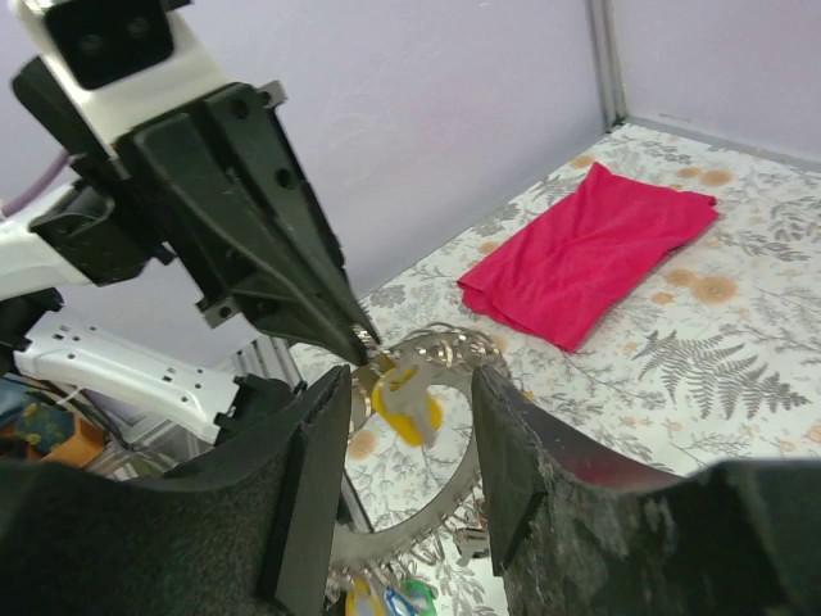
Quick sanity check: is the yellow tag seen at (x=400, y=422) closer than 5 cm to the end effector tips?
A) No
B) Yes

A) No

